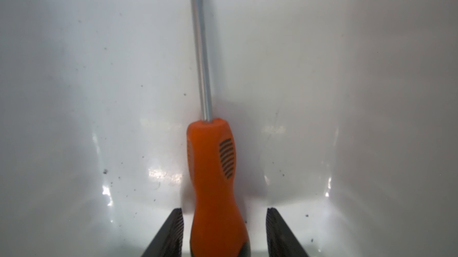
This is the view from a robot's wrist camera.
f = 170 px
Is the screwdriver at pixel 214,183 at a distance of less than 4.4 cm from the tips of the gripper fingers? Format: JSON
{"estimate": true}
